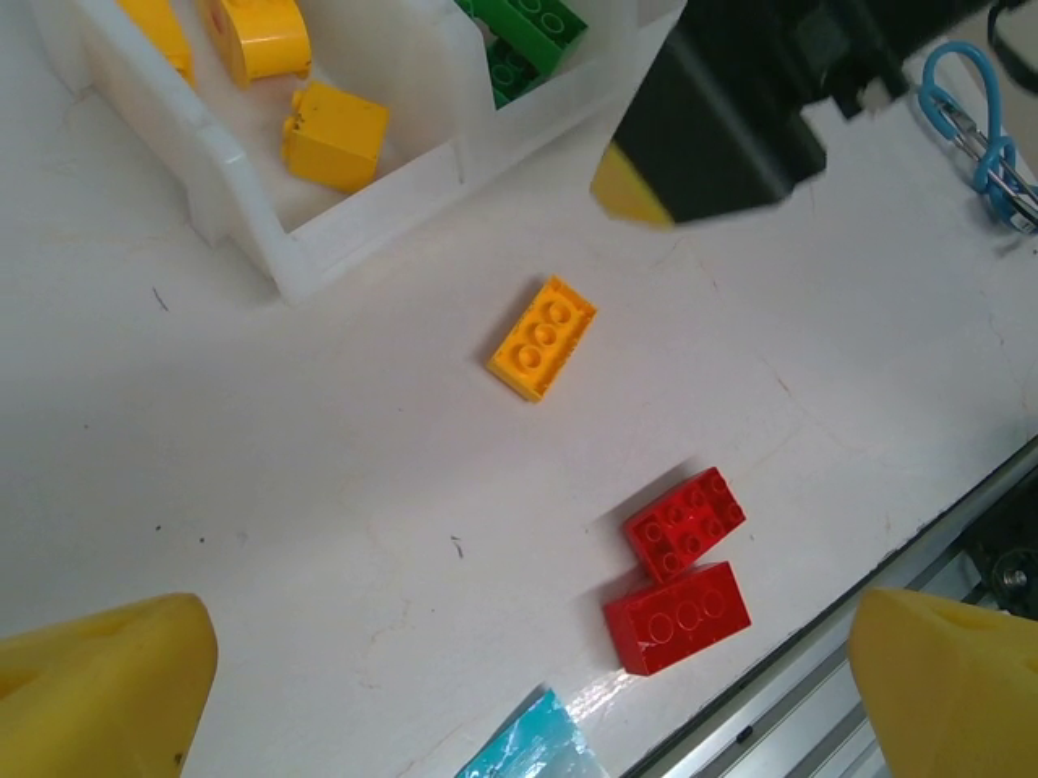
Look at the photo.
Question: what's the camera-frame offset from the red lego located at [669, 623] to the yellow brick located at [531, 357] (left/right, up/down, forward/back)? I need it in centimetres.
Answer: left by 6.2, then up by 12.1, then forward by 3.0

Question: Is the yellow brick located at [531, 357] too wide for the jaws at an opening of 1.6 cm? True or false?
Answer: True

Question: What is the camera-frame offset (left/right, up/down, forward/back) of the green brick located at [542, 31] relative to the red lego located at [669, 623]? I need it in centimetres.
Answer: left by 5.5, then up by 29.5, then forward by 5.0

